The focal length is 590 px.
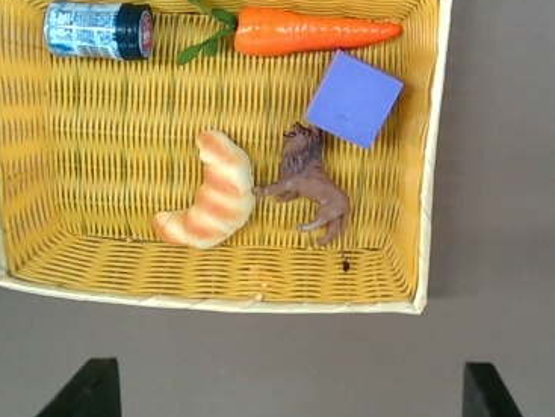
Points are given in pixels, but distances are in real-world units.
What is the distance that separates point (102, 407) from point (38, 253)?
18.29 inches

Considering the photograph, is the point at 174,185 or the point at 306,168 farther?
the point at 174,185

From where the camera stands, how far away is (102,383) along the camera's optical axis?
5.76 inches

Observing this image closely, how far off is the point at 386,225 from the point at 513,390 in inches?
8.56

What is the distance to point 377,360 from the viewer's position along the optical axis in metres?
0.592

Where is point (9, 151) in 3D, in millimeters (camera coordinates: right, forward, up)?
(-233, 534, 51)

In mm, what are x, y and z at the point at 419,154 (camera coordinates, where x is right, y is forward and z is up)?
(118, 474, 44)

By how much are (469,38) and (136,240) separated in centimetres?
36.8

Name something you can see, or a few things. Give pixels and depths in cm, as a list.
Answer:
- yellow basket [430, 130]: 45.8 cm

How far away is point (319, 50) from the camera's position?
51.1 centimetres

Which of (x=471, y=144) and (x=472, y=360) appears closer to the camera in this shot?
(x=471, y=144)

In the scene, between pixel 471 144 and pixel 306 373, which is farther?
pixel 306 373

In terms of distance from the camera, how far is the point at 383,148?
52.7 centimetres

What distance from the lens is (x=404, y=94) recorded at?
50.3 centimetres

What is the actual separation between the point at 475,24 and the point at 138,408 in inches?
20.10

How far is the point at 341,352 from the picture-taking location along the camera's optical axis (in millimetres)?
595

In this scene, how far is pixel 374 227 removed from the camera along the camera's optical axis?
54.9cm

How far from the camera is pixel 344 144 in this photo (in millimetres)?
530
